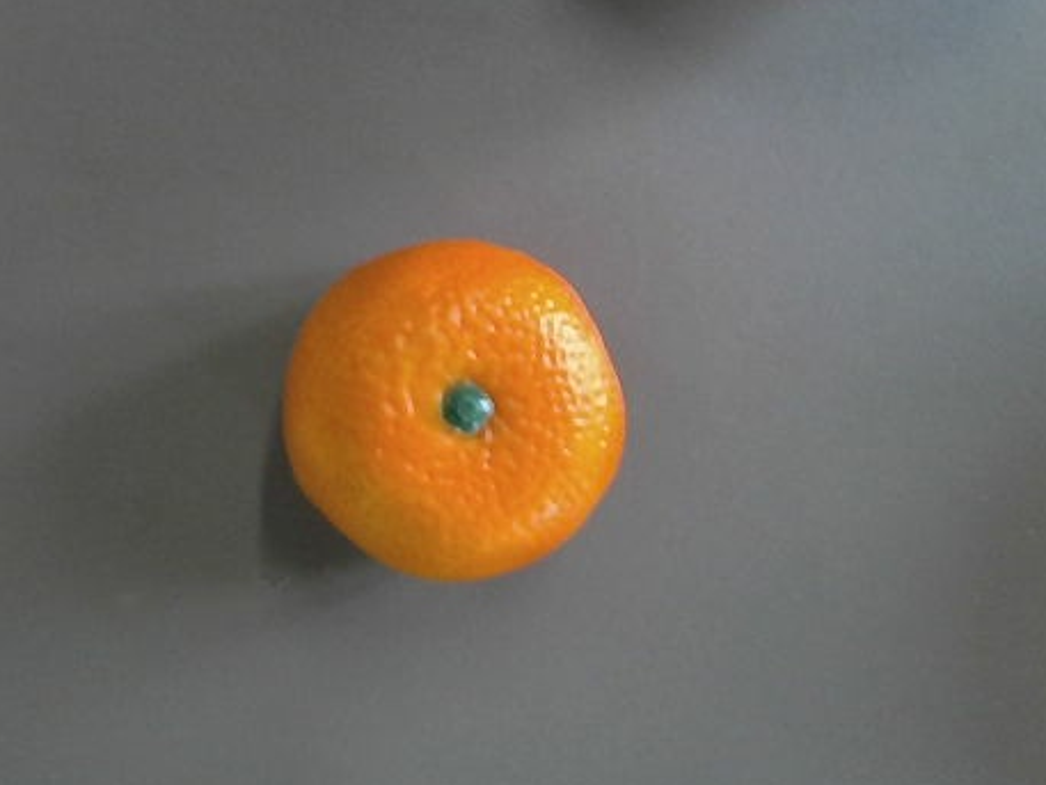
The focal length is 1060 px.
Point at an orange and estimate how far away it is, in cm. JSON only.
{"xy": [456, 408], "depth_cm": 19.9}
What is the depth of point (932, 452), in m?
0.262
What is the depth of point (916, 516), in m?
0.260
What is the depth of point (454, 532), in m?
0.200
